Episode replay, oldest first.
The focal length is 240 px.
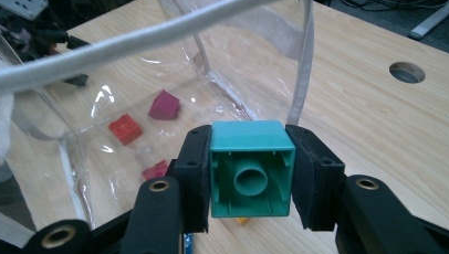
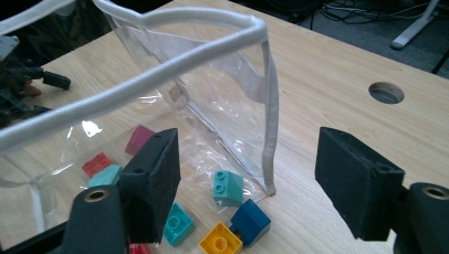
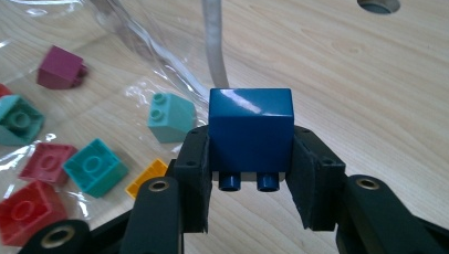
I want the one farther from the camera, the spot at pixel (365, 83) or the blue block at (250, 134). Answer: The spot at pixel (365, 83).
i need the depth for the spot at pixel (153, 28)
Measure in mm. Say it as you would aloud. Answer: Two hundred ninety-one millimetres.
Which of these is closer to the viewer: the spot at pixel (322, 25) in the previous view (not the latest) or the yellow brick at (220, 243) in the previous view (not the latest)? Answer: The yellow brick at (220, 243) in the previous view (not the latest).
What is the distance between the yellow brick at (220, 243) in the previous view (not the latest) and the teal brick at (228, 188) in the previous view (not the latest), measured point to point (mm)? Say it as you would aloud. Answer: Fifty-five millimetres.
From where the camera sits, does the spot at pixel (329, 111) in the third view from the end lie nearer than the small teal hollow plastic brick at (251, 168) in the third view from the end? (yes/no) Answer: No.
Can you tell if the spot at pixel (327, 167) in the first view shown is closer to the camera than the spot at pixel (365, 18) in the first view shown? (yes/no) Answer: Yes.
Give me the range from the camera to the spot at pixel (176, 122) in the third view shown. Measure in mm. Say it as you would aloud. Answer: One hundred ninety millimetres.
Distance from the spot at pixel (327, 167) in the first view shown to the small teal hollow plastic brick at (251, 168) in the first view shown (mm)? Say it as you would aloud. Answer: Twenty-seven millimetres.
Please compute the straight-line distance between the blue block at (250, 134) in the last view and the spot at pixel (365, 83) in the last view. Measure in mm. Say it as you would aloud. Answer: One hundred ninety-one millimetres.
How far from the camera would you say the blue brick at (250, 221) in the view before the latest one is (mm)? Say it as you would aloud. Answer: Two hundred thirty-eight millimetres.
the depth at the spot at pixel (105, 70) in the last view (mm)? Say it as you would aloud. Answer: Two hundred fifty-nine millimetres.
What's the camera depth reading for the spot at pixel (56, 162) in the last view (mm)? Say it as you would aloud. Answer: One hundred ninety-two millimetres.
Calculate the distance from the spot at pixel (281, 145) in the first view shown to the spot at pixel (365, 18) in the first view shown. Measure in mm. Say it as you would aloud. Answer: One thousand seven hundred seventy-nine millimetres.
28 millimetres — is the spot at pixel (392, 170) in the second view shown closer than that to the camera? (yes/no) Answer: No.
